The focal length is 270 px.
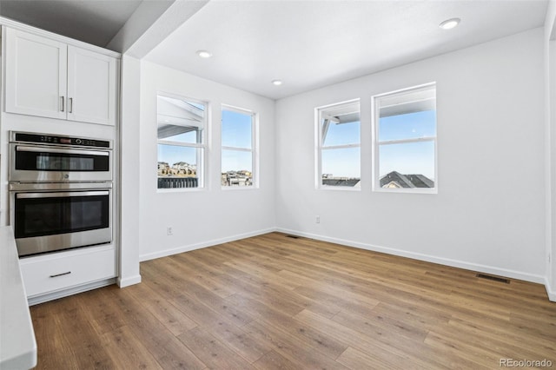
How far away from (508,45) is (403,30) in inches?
49.2

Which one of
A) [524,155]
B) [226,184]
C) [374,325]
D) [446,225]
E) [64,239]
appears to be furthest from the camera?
[226,184]

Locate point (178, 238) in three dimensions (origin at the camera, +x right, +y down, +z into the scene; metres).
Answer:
(-1.50, 0.81, 4.07)

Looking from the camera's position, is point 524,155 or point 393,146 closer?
point 524,155

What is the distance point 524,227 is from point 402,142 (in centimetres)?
171

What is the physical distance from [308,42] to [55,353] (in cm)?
361

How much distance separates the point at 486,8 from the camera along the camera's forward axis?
2.54 meters

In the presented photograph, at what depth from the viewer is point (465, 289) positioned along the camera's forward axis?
2.75 meters

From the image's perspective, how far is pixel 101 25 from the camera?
2869 mm

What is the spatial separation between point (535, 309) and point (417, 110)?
2.64m

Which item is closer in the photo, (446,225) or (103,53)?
(103,53)

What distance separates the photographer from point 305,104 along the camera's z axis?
506cm

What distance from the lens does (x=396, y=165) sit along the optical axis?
4031 millimetres

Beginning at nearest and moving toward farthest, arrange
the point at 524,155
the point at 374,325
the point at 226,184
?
the point at 374,325, the point at 524,155, the point at 226,184

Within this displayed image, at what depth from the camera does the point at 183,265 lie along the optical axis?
352 cm

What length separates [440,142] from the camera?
3.54 metres

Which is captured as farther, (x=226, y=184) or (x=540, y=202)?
(x=226, y=184)

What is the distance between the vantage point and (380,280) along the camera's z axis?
301 centimetres

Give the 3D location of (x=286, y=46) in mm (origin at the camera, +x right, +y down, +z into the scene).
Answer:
(100, -1679, 3271)

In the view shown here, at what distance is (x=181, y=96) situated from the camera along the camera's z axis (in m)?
4.13

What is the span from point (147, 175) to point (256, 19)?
2.44 metres

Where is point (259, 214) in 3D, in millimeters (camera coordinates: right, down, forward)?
(-368, 574, 5320)

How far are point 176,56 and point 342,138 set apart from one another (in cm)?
286
